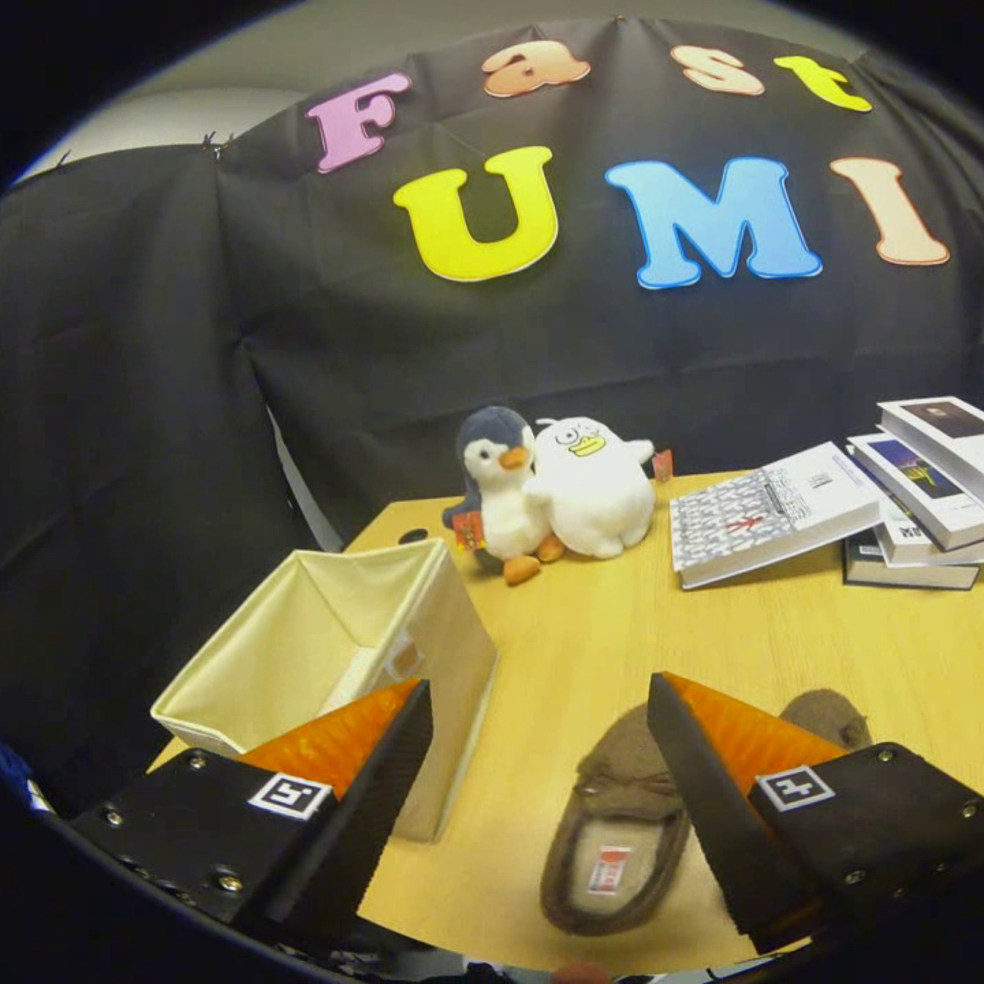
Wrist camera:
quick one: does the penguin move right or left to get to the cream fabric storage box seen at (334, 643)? Left.
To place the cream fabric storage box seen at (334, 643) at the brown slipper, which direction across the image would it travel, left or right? Right.
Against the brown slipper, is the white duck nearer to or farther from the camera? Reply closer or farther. Farther.
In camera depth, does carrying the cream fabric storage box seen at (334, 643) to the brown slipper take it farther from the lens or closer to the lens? Closer.
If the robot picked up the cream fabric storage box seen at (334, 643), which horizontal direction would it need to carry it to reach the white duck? Right.
